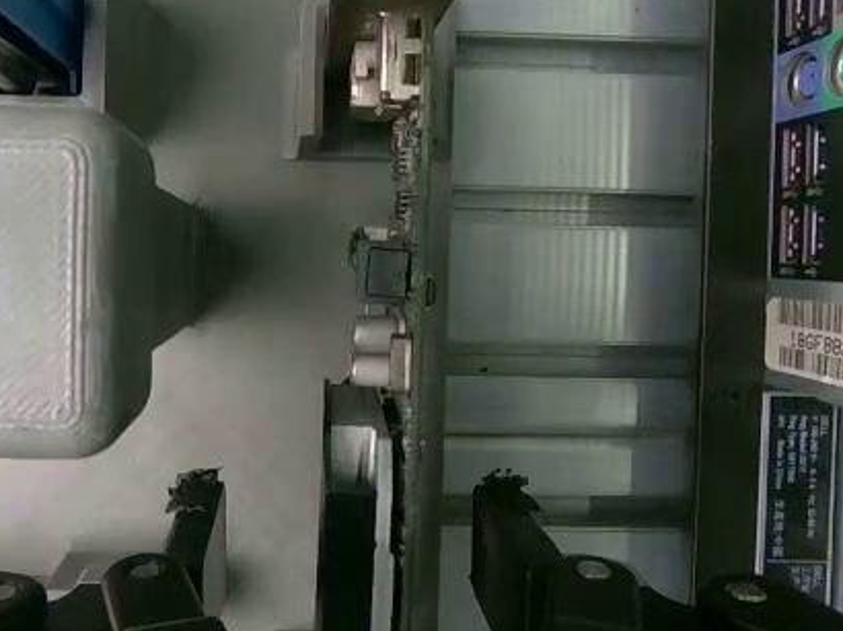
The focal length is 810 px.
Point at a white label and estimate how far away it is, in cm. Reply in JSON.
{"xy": [821, 342], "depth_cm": 17.4}
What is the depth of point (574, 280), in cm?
20.9
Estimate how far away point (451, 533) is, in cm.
21.1
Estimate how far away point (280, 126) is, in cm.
20.3
